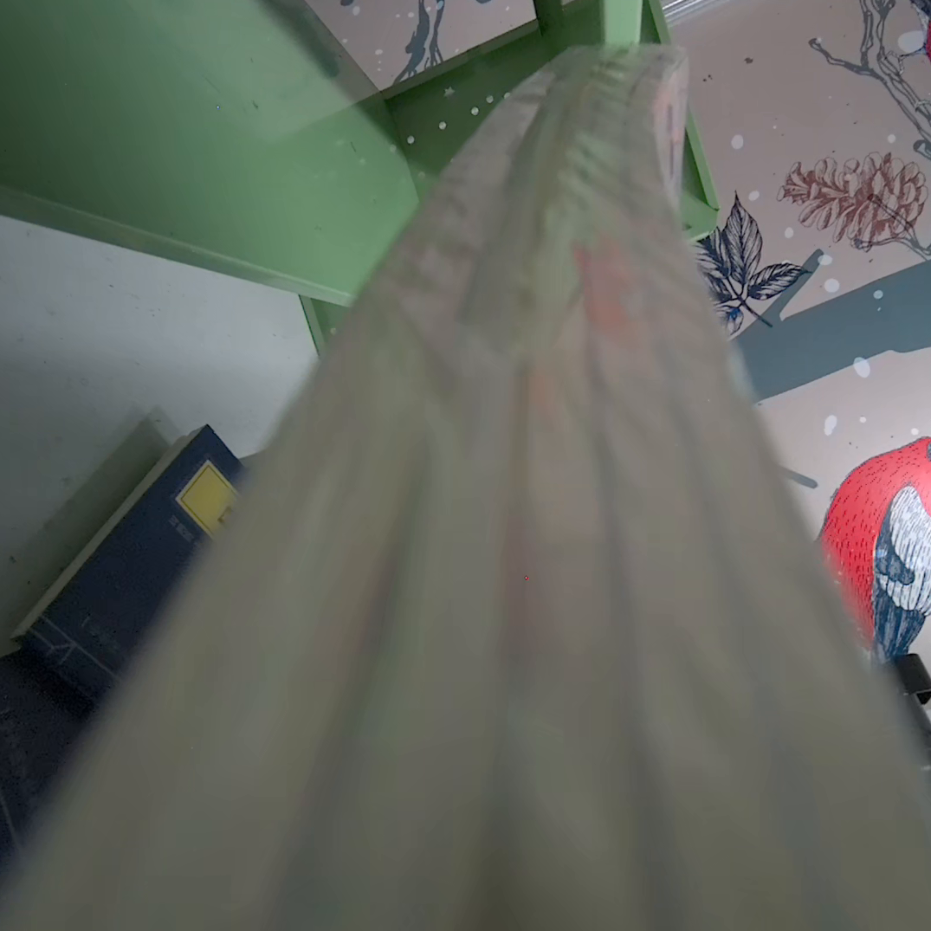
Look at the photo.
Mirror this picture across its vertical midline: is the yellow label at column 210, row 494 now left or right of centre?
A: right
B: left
A
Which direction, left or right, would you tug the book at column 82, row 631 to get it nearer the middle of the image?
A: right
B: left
A
